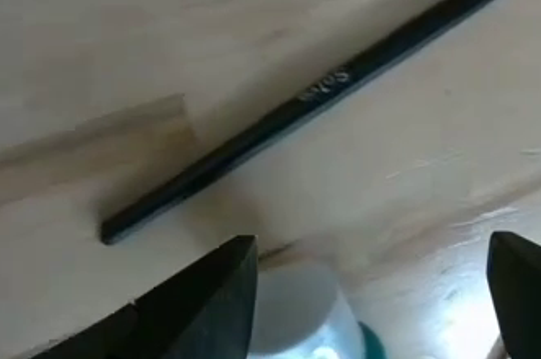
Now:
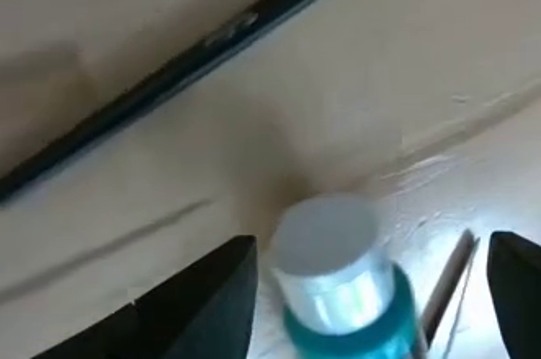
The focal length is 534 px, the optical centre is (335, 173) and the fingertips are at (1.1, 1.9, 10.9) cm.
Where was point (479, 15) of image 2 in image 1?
out of view
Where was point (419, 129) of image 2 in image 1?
[488, 181]
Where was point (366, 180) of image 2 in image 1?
[436, 229]
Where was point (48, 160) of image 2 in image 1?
[149, 205]
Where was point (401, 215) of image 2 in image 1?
[468, 264]
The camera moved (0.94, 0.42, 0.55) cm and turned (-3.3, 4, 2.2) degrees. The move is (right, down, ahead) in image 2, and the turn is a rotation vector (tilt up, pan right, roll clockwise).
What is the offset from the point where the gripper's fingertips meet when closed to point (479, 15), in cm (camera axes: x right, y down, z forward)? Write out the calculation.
Match in image 1: out of view, so can't triangulate
Depth by eye ≈ 13.7 cm
Right of the camera = (x - centre x) · depth / focal length = (479 - 335) · 13.7 / 534 = 3.7 cm
Down from the camera = (y - centre y) · depth / focal length = (15 - 173) · 13.7 / 534 = -4.1 cm
From the fingertips = (right, down, depth) - fingertips = (3.7, -4.1, 13.7) - (1.1, 1.9, 10.9) = (2.6, -6.0, 2.8) cm
Is that point where the fingertips would close? no
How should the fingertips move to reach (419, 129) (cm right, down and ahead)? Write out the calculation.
Match in image 1: (488, 181)
Lens distortion: small
Without the rotation = (488, 181) rotated by (3.3, -4, -2.2) degrees = (448, 145)
Disparity in x = 448 - 419 = 29 px
Pixels from centre = 448 - 335 = 113 px
Depth = (focal length · move right - pixels from centre · move ahead) / disparity = (534 · 0.94 - 113 · 0.55) / 29 = (501.96 - 62.15) / 29 = 439.81 / 29 = 15.2 cm
Right of the camera = (x - centre x) · depth / focal length = (419 - 335) · 15.2 / 534 = 2.4 cm
Down from the camera = (y - centre y) · depth / focal length = (129 - 173) · 15.2 / 534 = -1.3 cm
From the fingertips = (right, down, depth) - fingertips = (2.4, -1.3, 15.2) - (1.1, 1.9, 10.9) = (1.3, -3.2, 4.3) cm
Is that point where the fingertips would close? no
